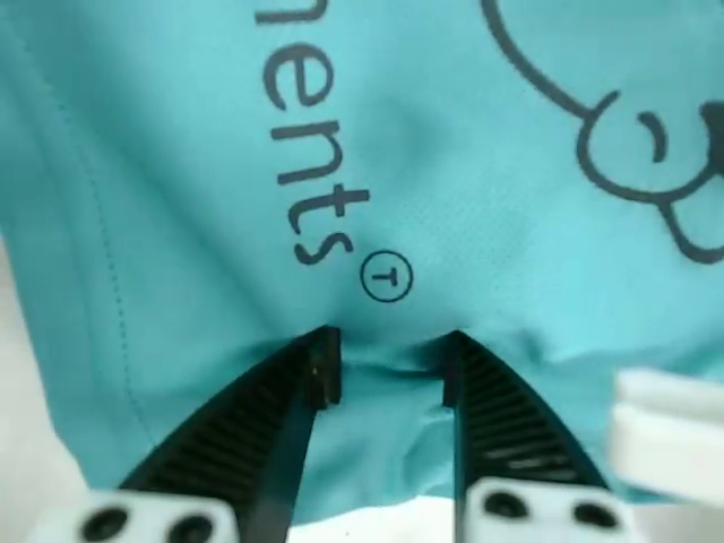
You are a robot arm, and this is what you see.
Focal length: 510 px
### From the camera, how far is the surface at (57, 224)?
10.7 cm

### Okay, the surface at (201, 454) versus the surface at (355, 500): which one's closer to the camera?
the surface at (201, 454)

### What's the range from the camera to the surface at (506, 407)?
9.8 cm

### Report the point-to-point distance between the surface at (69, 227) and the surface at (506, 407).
9.6 cm

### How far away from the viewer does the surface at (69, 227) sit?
10.7 cm

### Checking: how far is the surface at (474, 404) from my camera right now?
9.9 cm

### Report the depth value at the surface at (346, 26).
9.3 cm

